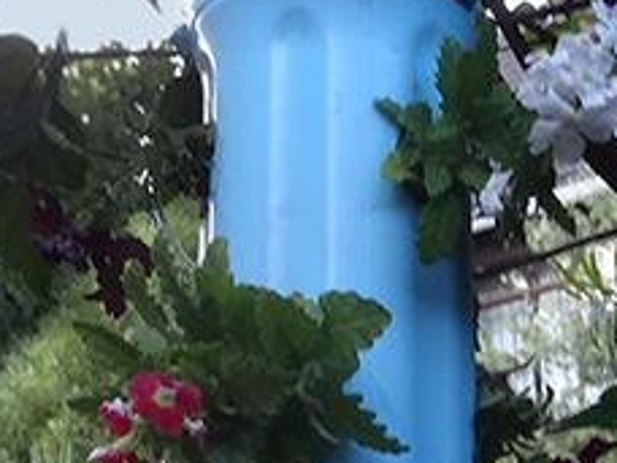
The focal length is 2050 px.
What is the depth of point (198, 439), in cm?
47.1
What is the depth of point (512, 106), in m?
0.49
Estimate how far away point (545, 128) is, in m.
0.50
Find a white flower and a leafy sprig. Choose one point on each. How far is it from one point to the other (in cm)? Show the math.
White flower: at (588, 85), depth ~ 49.2 cm
Leafy sprig: at (255, 375), depth ~ 46.7 cm
Difference across the image ~ 10.5 cm
Depth difference = 49.2 - 46.7 = 2.5 cm
Straight-line distance = sqrt(difference across the image**2 + depth difference**2) = sqrt(10.5**2 + 2.5**2) = 10.8 cm
